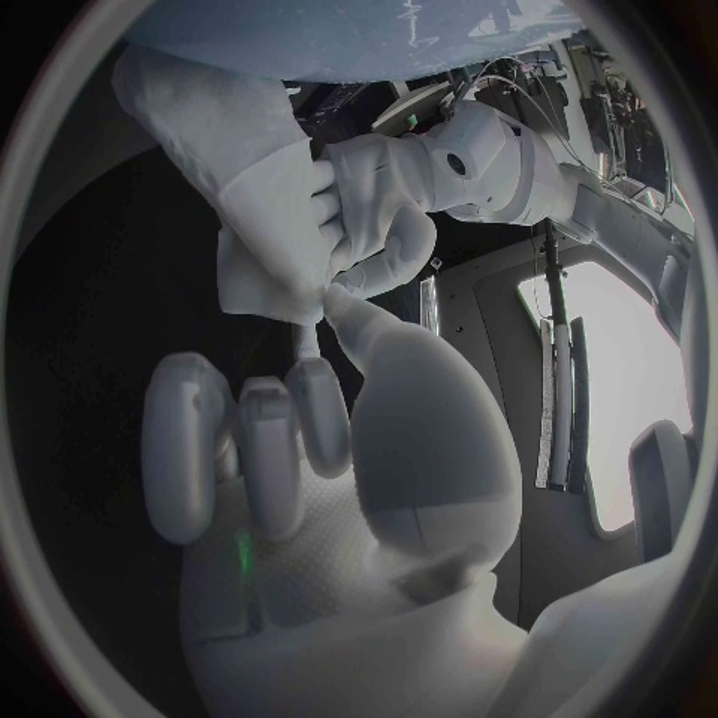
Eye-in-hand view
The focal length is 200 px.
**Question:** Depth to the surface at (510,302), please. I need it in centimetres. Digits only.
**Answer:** 157.9

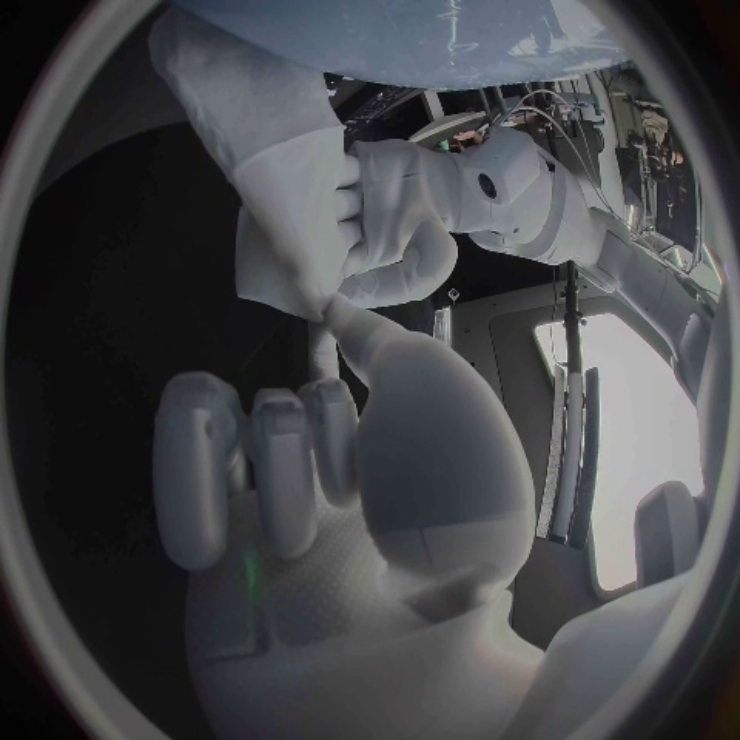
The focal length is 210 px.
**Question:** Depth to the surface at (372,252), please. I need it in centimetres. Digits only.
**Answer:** 15.4

